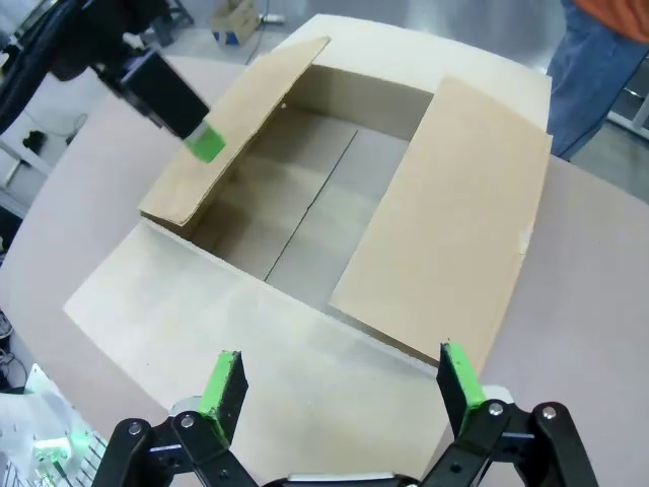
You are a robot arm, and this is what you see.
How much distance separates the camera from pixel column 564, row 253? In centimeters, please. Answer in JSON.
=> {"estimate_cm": 36.0}
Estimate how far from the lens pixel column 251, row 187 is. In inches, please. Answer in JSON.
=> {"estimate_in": 18.0}
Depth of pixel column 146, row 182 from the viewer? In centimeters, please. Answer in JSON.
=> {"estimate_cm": 50.4}
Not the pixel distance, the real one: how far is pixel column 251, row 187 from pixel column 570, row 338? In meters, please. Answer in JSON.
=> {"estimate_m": 0.417}
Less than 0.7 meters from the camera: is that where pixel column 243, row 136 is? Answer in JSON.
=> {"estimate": true}
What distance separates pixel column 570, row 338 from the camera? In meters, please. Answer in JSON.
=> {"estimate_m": 0.326}
